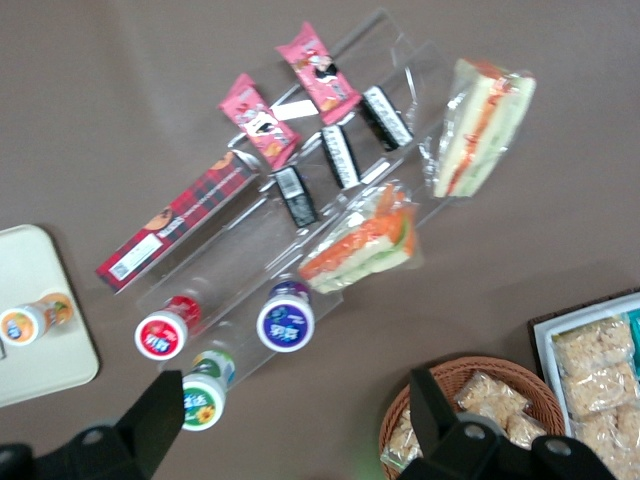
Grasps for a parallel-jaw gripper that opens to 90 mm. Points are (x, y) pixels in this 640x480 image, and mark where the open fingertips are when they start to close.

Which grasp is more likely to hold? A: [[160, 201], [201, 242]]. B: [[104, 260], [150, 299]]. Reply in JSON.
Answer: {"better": "A", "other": "off_balance"}

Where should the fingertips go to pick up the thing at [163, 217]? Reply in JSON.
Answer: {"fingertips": [[164, 203], [197, 240]]}

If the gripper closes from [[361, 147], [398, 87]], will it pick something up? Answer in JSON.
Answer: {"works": true}

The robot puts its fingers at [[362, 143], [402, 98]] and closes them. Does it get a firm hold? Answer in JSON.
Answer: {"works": true}

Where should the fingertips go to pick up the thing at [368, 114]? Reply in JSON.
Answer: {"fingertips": [[365, 133], [399, 108]]}

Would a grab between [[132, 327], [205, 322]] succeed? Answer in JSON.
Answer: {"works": true}

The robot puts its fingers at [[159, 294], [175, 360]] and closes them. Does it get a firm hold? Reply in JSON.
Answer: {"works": true}

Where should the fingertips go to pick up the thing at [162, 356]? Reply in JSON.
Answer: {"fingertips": [[146, 307], [193, 350]]}

